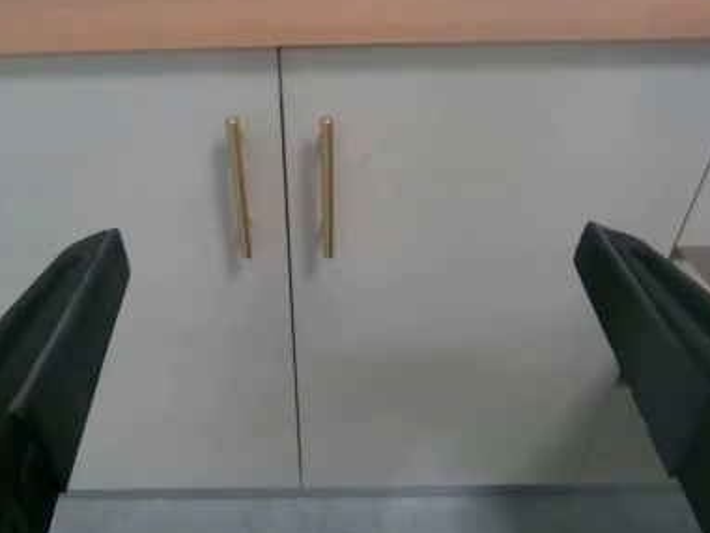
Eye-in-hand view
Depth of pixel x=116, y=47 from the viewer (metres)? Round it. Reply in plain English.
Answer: Pixel x=116, y=47 appears at a camera distance of 0.48 m.
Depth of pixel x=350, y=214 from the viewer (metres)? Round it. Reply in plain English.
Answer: Pixel x=350, y=214 appears at a camera distance of 0.60 m.
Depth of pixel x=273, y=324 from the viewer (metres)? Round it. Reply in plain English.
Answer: Pixel x=273, y=324 appears at a camera distance of 0.69 m.
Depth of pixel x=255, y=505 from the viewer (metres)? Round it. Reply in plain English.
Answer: Pixel x=255, y=505 appears at a camera distance of 1.00 m.
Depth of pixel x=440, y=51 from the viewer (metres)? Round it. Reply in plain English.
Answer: Pixel x=440, y=51 appears at a camera distance of 0.51 m.
